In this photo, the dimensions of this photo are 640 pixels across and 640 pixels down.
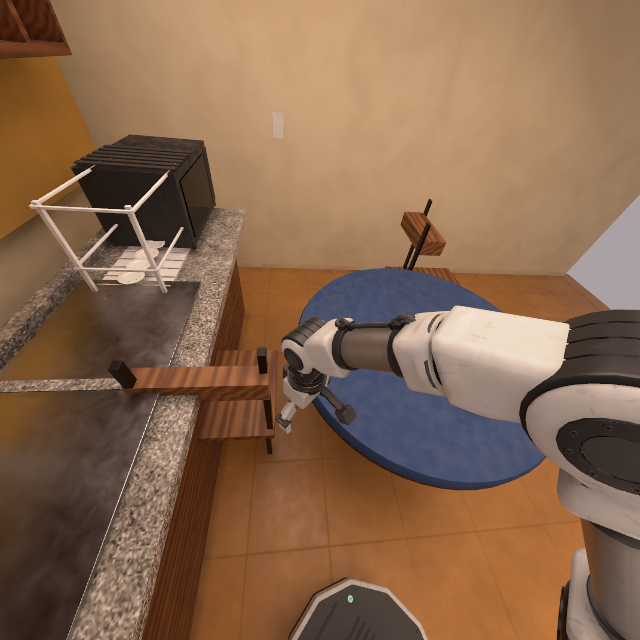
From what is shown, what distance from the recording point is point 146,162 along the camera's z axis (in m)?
1.16

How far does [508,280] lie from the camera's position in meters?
3.12

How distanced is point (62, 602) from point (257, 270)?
100.36 inches

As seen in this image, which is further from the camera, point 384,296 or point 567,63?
point 567,63

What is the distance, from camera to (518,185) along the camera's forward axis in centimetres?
243.1

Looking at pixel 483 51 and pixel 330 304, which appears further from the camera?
pixel 483 51

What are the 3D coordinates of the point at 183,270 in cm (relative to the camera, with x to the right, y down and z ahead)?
(-66.8, -24.2, 128.0)

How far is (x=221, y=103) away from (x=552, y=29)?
225.0cm

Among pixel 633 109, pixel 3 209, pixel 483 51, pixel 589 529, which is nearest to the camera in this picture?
pixel 589 529

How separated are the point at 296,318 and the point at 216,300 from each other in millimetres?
1241

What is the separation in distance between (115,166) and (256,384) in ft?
3.68

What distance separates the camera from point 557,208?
2.63 meters

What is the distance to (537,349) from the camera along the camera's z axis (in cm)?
17.6

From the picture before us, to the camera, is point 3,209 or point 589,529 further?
point 3,209

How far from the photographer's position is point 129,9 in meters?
1.51

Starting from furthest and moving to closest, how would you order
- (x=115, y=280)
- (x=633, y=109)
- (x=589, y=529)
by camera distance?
(x=633, y=109), (x=115, y=280), (x=589, y=529)

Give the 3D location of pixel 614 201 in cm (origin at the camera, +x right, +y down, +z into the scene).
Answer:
(295.7, -119.0, 262.5)

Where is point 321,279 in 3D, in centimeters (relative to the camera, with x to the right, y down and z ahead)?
(1.6, -43.5, 280.5)

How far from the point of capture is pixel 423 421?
100.5 centimetres

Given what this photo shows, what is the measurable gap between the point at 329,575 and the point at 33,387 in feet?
4.67

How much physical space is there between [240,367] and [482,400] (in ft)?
2.58

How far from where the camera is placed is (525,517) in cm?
146.4

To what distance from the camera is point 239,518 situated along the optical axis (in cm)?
134.7
